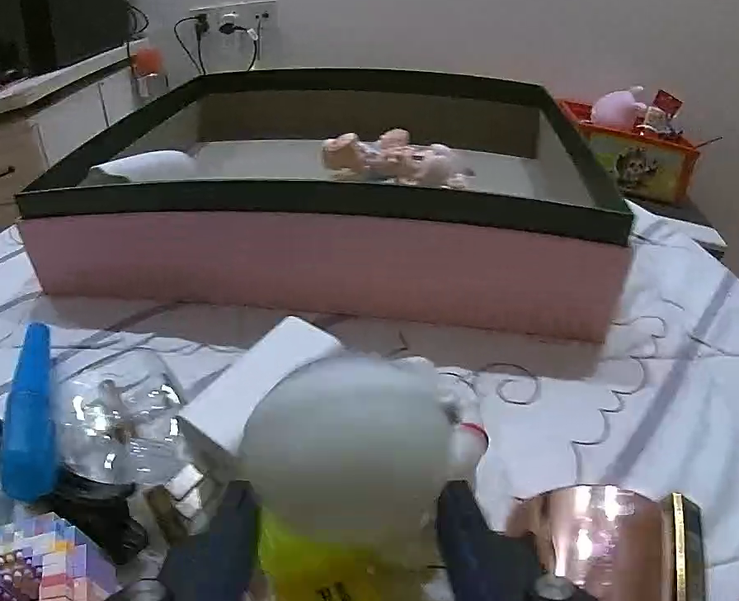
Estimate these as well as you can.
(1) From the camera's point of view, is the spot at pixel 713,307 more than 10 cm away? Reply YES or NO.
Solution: YES.
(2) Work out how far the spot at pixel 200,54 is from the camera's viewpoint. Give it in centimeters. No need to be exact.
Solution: ~122 cm.
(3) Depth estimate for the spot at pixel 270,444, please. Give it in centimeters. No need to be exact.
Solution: ~9 cm.
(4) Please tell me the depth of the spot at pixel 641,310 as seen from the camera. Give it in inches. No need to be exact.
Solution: ~9 in.
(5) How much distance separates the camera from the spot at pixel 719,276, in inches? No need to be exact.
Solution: ~10 in.
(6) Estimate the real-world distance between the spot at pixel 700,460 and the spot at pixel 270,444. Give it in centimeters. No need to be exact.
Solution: ~15 cm.
